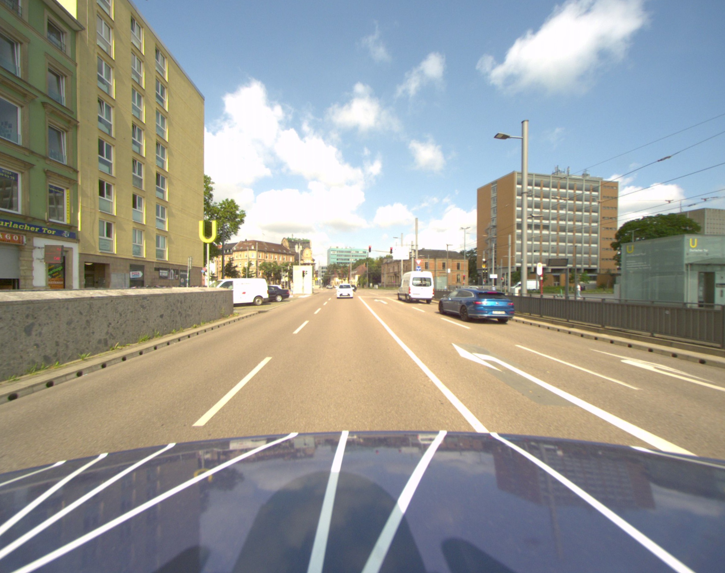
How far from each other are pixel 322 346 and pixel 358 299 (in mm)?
20512

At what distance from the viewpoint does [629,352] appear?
7.99 m

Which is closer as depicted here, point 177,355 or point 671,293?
point 177,355

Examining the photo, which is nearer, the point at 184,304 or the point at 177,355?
the point at 177,355

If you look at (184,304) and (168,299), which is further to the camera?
(184,304)

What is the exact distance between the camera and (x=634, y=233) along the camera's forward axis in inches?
3086

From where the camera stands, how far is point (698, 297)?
55.2 feet

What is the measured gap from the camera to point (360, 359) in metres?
6.54

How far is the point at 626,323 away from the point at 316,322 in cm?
1023

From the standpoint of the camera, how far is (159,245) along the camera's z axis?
79.8 feet

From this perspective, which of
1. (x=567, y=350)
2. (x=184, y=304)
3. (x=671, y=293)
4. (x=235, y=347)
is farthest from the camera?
(x=671, y=293)

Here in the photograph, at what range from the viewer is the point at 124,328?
655 cm

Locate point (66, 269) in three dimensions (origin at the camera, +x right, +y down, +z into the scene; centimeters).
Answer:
(-1748, -99, 1596)

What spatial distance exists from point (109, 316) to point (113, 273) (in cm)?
1791

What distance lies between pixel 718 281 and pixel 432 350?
18.7m

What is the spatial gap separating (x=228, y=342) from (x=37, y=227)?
50.5 feet

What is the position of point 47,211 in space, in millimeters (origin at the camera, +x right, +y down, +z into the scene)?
(-18691, -4410, 15956)

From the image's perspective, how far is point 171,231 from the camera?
2594 centimetres

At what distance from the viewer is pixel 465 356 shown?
22.9 feet

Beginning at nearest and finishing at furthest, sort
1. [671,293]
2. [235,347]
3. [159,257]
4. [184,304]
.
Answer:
1. [235,347]
2. [184,304]
3. [671,293]
4. [159,257]

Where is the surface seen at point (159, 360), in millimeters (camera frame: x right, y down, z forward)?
(-4692, 1708, 6353)

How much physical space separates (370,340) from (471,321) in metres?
5.26

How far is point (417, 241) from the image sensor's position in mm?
34869
